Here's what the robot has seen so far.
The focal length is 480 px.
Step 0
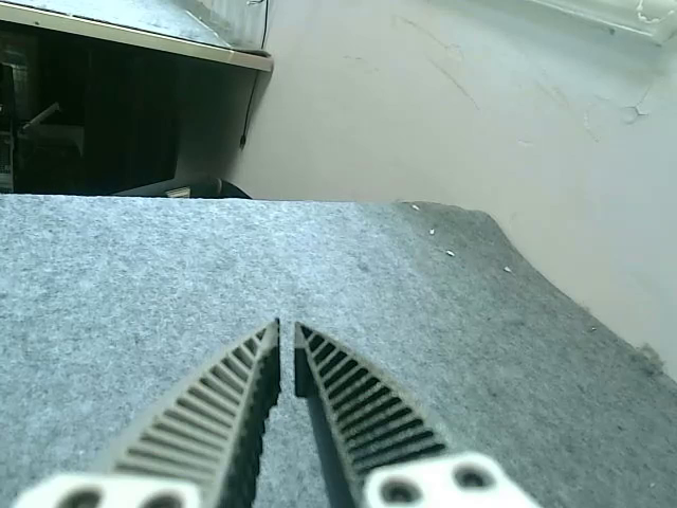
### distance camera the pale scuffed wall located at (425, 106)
708 mm.

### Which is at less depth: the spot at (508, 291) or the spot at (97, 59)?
The spot at (508, 291).

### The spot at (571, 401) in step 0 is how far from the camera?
322 mm.

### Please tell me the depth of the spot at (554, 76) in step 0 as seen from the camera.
558 mm.

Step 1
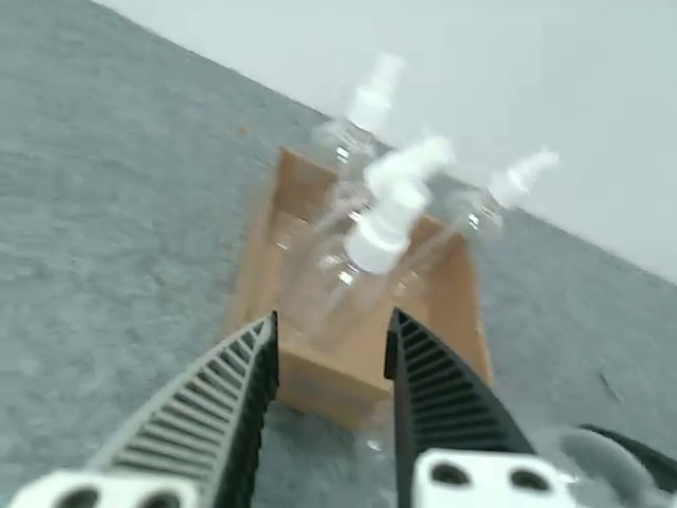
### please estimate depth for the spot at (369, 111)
294 mm.

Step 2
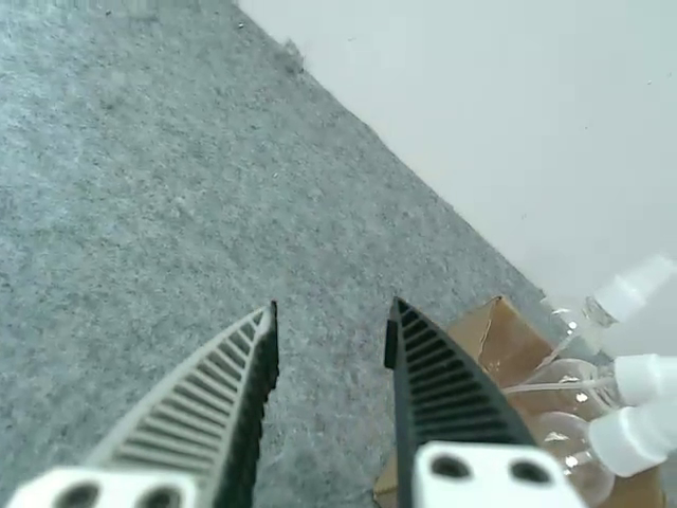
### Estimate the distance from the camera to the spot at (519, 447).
83 mm.

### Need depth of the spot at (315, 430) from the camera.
234 mm.

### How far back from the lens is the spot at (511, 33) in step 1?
451 mm.

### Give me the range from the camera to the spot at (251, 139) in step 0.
1138 mm.

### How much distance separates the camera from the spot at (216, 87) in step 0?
1127 mm.

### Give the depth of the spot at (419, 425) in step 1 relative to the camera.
92 mm.

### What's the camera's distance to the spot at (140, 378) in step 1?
230 mm.

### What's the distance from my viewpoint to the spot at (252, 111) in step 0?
1117 mm.

